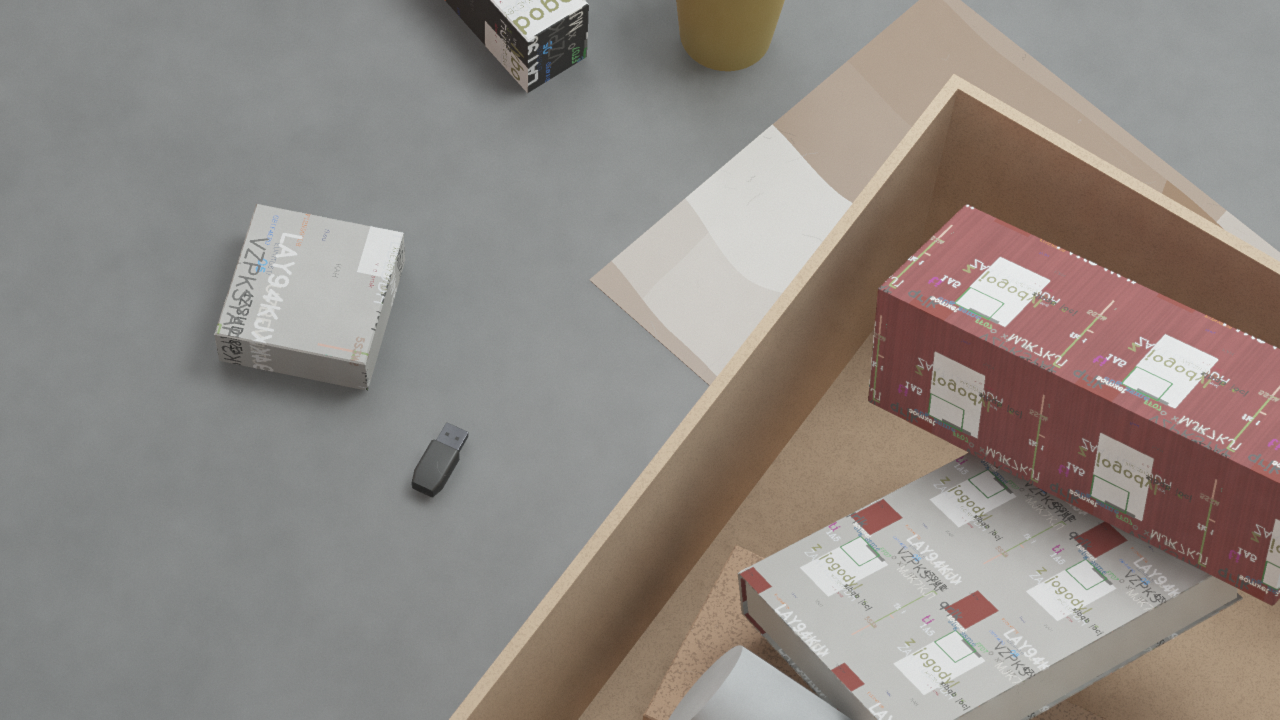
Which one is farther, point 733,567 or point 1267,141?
point 1267,141

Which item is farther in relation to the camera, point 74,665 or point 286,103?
point 286,103

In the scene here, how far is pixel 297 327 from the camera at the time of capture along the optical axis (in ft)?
4.512

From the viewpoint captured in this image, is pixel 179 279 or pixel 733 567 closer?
pixel 733 567

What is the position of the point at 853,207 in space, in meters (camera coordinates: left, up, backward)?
(-0.093, 0.066, -1.251)

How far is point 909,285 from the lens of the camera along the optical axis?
4.017 ft

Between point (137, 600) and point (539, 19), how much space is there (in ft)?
1.157

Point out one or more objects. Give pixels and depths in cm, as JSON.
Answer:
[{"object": "book", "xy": [969, 600], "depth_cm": 119.8}, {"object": "plug", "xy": [439, 460], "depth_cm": 136.3}]

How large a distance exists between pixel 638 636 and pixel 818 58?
343mm

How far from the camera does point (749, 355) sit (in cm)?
121.4

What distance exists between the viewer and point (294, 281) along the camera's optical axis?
1387 mm

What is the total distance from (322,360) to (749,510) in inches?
8.48

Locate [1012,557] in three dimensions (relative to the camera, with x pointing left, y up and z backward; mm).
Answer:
(-157, -83, -1214)

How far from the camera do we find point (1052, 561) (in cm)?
121.0

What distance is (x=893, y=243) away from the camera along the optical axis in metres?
1.344

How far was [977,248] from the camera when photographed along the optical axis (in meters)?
1.243

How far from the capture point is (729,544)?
4.447 ft

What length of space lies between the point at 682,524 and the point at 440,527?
138 millimetres
